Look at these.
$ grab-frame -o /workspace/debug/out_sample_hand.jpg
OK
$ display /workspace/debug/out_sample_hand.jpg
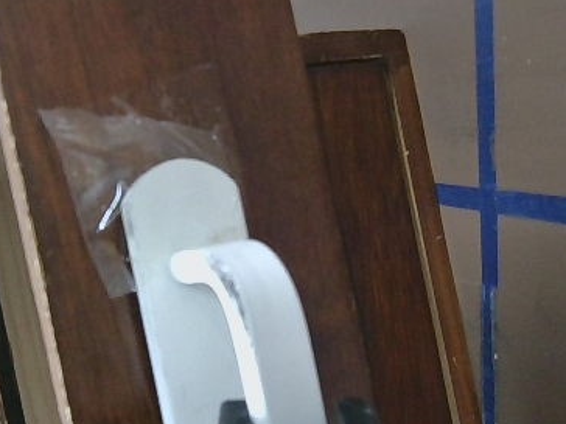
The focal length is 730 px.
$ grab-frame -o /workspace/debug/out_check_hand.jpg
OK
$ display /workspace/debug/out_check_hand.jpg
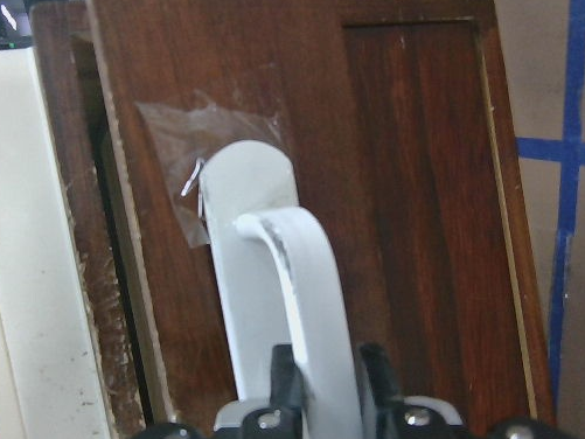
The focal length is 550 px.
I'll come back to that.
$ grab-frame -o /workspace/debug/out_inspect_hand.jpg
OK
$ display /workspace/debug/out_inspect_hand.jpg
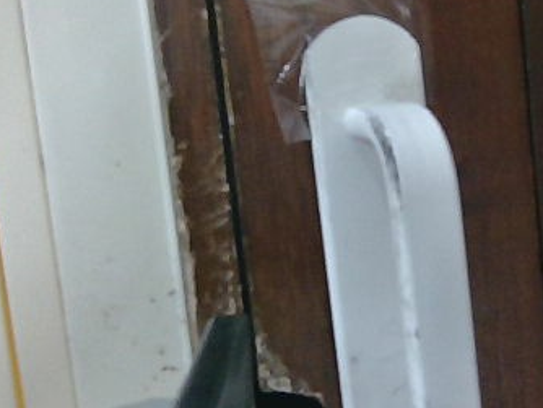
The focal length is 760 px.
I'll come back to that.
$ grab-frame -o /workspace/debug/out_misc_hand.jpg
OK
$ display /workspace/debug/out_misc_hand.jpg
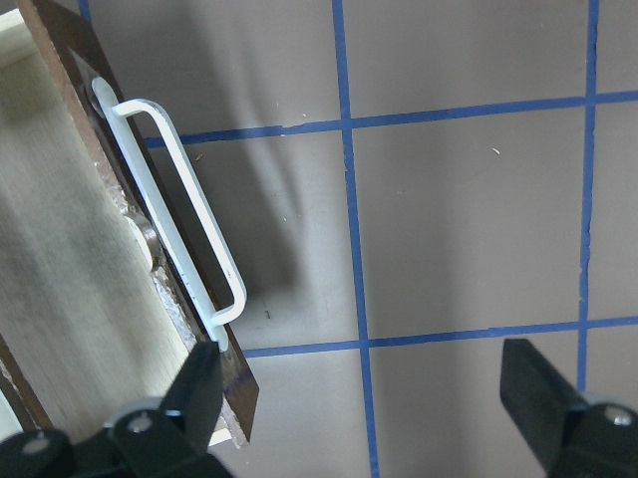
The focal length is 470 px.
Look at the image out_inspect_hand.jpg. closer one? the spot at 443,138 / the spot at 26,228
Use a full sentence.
Comparing the spot at 443,138 and the spot at 26,228, the smaller distance from the camera belongs to the spot at 443,138.
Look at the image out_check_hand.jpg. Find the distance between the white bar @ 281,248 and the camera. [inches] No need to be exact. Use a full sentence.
The distance from the camera to the white bar @ 281,248 is 6 inches.
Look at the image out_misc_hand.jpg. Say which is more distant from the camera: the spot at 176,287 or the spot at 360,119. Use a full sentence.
In terms of distance to the camera, between the spot at 176,287 and the spot at 360,119 the larger belongs to the spot at 360,119.
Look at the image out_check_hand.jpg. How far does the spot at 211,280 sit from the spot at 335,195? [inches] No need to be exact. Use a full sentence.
In the real scene, the spot at 335,195 and the spot at 211,280 are separated by 2 inches, point to point.
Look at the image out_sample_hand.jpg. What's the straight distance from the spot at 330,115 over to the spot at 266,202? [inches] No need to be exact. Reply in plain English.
Straight-line distance, the spot at 330,115 to the spot at 266,202: 5 inches.
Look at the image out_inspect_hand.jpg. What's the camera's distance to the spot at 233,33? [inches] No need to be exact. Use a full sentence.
Seen from the camera, the spot at 233,33 lies at a depth of 7 inches.
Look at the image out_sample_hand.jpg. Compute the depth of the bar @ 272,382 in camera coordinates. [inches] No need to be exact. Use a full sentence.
The range from the camera to the bar @ 272,382 is 5 inches.
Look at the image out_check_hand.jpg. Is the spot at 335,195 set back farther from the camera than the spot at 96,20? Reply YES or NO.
YES
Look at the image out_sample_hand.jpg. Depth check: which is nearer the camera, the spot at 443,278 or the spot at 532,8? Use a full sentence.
In the comparison between the spot at 443,278 and the spot at 532,8, the closer to the camera is the spot at 532,8.
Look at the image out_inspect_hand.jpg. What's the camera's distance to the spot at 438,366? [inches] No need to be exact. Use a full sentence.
The spot at 438,366 appears at a camera distance of 6 inches.
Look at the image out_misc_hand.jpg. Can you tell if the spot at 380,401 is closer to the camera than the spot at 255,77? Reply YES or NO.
NO
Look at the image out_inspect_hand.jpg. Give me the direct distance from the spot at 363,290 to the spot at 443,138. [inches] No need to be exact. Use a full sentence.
The vector from the spot at 363,290 to the spot at 443,138 has a length of 2 inches.
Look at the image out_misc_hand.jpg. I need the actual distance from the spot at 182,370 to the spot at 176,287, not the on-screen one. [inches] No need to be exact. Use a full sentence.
From the spot at 182,370 to the spot at 176,287 it is 8 inches.
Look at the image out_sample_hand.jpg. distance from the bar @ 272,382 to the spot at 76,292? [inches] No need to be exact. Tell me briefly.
Straight-line distance, the bar @ 272,382 to the spot at 76,292: 2 inches.
